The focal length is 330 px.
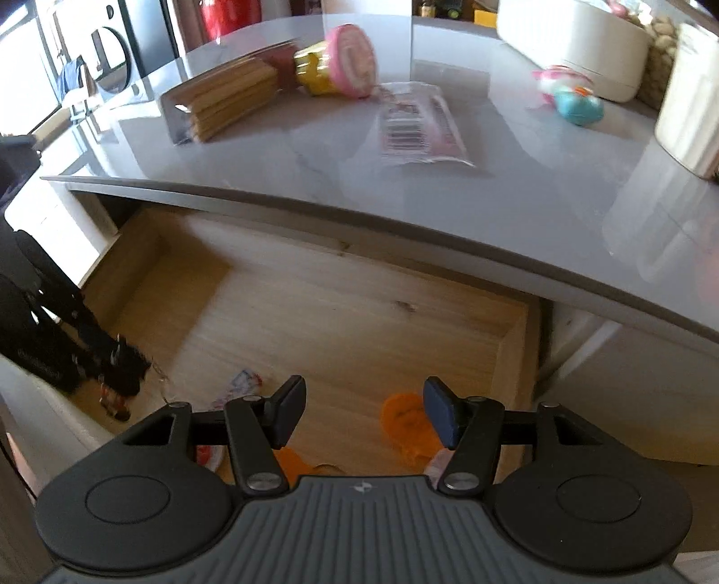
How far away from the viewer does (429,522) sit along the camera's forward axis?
0.148ft

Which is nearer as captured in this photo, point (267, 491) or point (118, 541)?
point (118, 541)

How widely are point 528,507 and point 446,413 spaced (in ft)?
0.171

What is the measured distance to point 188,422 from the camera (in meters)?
0.074

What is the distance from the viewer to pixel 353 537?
42 millimetres

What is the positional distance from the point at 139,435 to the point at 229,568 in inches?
1.94

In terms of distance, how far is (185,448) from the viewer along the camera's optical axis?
63 millimetres

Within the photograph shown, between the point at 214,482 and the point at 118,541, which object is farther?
the point at 214,482

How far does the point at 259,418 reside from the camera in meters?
0.088

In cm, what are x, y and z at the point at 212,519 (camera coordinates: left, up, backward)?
(2.4, -3.6, -4.3)

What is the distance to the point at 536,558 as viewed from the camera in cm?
3.3

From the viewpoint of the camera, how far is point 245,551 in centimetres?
3.7

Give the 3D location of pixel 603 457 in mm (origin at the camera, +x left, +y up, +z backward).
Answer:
(-55, -34, -52)

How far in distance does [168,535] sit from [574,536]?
65mm

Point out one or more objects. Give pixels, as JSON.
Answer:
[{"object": "teal-and-pink toy", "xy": [570, 99]}, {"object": "barcode", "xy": [418, 126]}, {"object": "pink-and-yellow toy", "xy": [341, 60]}, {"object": "grey countertop", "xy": [314, 161]}]

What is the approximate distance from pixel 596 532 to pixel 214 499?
66 mm

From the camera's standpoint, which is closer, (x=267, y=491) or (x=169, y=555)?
(x=169, y=555)

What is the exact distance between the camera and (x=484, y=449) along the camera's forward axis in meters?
0.066
